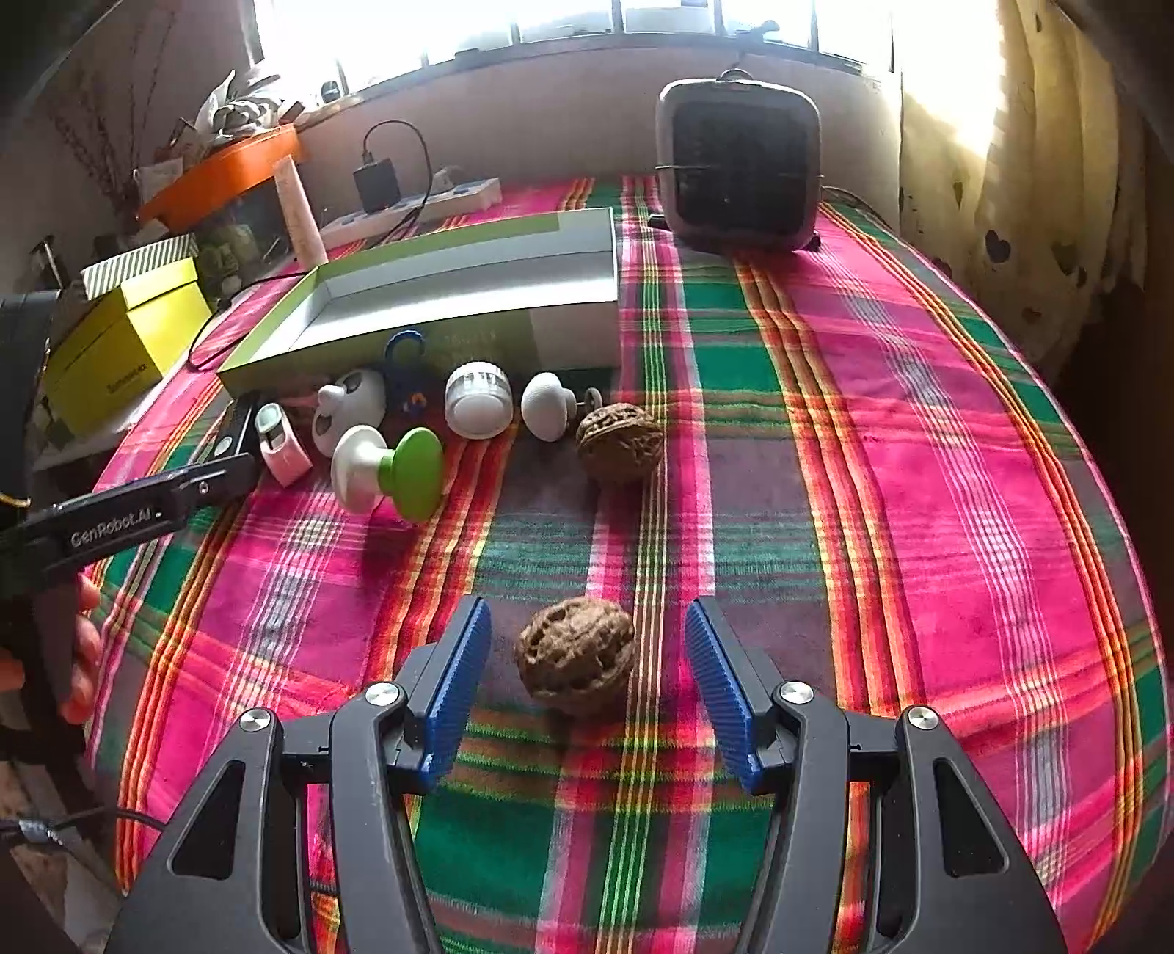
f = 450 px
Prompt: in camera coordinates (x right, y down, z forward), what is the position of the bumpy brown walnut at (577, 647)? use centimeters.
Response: (-0.1, 3.5, 9.9)

